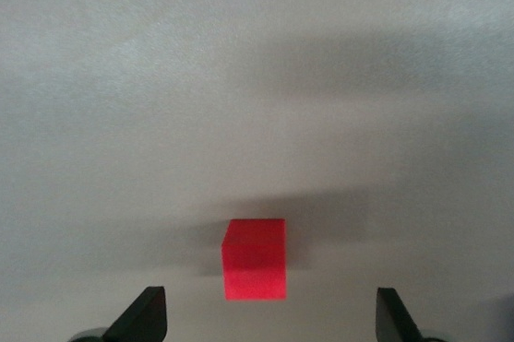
- Distance from the end of the fingers to the red cube, please. (Unit: cm) Tell me briefly.
- My estimate: 3.1 cm.
